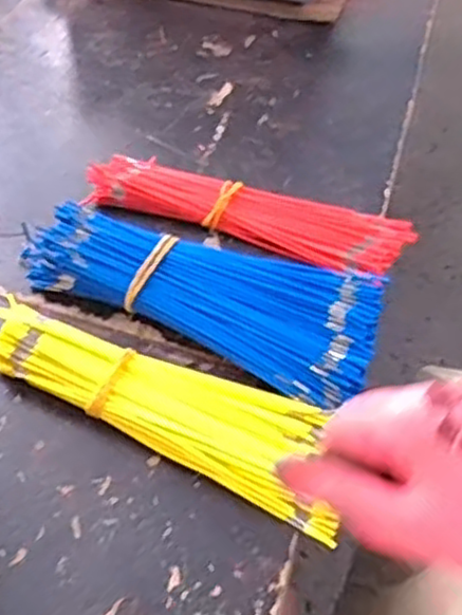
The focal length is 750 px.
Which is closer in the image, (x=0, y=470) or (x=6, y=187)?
(x=0, y=470)

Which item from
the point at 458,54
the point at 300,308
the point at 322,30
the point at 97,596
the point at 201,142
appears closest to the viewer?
the point at 97,596

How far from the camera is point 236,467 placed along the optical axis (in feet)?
1.421

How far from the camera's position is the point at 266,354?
0.482m

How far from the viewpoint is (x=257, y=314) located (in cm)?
49.3

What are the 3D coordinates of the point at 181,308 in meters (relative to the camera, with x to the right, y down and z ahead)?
(-0.033, 0.000, 0.496)

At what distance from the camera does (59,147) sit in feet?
2.074

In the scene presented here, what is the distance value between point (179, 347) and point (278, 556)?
0.501ft

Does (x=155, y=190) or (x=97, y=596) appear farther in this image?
(x=155, y=190)

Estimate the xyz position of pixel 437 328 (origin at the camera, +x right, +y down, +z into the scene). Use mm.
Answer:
(333, 32, 1257)

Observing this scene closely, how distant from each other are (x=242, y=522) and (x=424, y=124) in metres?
1.299

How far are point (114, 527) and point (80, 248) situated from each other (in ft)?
0.627

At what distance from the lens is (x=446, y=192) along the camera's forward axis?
1.444 metres

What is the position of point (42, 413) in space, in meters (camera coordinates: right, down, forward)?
(-0.119, 0.067, 0.469)

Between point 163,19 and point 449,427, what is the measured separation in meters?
0.591

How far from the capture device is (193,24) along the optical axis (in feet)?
2.532

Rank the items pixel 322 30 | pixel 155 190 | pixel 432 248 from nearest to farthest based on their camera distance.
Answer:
pixel 155 190
pixel 322 30
pixel 432 248

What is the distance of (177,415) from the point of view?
450 mm

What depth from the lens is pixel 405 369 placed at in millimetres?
1187

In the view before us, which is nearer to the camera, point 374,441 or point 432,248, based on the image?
point 374,441

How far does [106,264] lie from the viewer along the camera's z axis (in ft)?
1.665

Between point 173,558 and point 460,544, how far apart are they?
6.24 inches

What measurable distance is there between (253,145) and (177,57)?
15.8 cm
